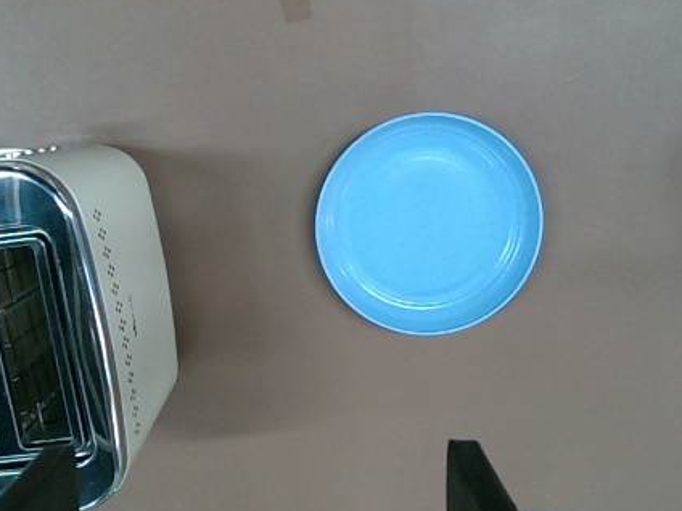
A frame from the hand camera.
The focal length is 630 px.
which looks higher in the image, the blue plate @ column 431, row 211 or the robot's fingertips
the blue plate @ column 431, row 211

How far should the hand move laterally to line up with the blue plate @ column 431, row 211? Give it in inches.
5 inches right

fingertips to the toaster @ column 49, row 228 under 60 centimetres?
yes

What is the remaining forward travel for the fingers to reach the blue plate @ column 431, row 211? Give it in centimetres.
40 centimetres

